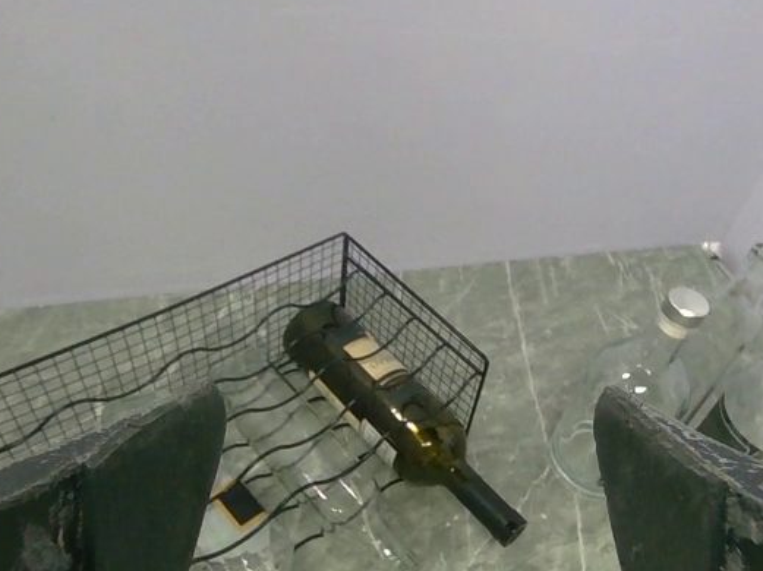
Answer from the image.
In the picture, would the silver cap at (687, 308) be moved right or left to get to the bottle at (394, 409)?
Left.
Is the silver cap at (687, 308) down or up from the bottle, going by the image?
Up.
